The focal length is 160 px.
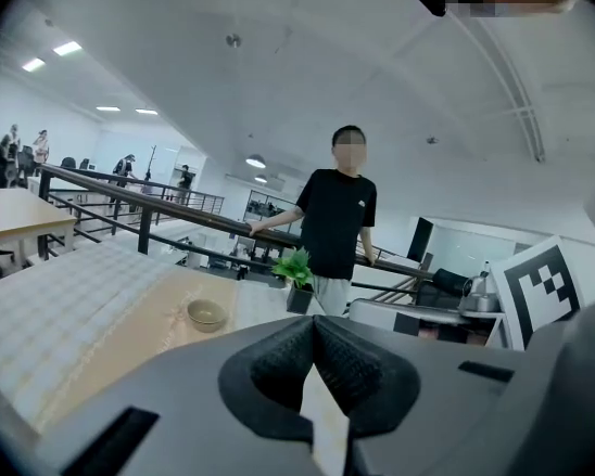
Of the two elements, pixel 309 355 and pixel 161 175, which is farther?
pixel 161 175

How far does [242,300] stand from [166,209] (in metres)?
0.71

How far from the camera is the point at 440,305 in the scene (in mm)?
1000

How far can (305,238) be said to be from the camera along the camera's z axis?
950 millimetres

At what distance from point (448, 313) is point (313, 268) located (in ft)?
2.68

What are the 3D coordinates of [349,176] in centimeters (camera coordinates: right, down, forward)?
(30.6, -37.3, 92.0)

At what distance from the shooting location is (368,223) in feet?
3.34

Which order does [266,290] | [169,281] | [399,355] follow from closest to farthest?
[399,355]
[169,281]
[266,290]

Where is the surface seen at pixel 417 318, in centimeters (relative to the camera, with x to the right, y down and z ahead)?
(9.2, 6.3, 10.2)

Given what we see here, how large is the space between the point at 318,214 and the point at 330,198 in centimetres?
11.0

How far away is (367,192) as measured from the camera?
0.93 meters

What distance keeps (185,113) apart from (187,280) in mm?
3340

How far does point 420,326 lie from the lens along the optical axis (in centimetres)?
10.0

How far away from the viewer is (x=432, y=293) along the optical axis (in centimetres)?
108.3

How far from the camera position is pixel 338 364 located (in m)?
0.08

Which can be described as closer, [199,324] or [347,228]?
[199,324]

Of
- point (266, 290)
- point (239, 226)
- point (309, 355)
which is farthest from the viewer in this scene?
point (239, 226)

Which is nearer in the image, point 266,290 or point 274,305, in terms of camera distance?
point 274,305

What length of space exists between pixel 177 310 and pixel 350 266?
83.2 centimetres

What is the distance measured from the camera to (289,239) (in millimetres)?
1009

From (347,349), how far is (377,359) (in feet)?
0.07

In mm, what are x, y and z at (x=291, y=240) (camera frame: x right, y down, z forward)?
(-37, 13, 1013)

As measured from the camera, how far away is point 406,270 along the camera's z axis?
1282 mm
